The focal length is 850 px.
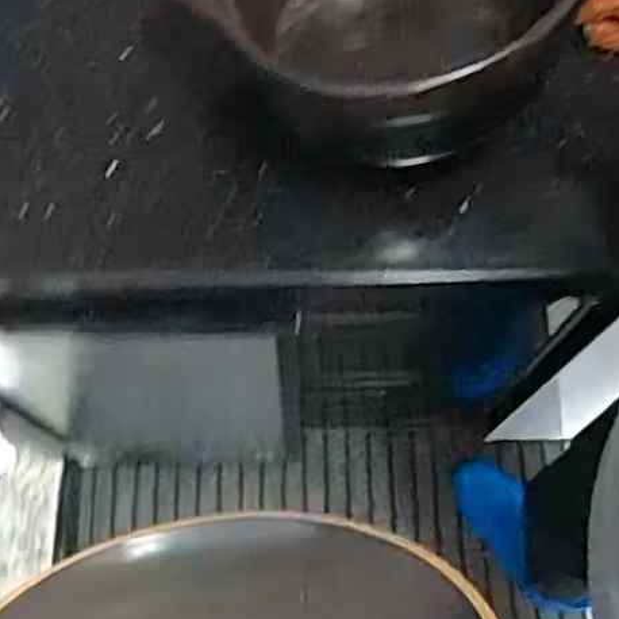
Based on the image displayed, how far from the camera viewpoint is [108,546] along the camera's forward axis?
1.334ft

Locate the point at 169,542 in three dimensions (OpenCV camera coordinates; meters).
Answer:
(-0.065, 0.107, 0.389)

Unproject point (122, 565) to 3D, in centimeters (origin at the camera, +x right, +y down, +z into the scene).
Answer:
(-8.2, 11.2, 37.0)

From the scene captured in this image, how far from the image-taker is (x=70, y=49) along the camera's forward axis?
0.669 meters

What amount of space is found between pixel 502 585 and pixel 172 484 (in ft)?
1.618

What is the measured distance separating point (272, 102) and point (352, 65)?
6.7 cm

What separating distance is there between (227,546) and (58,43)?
0.453 meters

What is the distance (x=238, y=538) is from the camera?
39.6 cm

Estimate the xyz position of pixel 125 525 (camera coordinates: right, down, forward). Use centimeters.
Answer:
(-27.3, 31.8, 124.7)

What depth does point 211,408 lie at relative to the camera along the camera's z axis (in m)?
1.211

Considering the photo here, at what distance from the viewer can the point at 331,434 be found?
1258 millimetres

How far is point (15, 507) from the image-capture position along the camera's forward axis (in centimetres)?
118.1

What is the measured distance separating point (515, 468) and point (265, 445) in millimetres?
369

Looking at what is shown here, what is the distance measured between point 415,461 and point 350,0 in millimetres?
775

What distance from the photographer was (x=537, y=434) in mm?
1255

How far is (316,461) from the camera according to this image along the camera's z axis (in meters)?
1.260

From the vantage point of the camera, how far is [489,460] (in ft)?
4.139
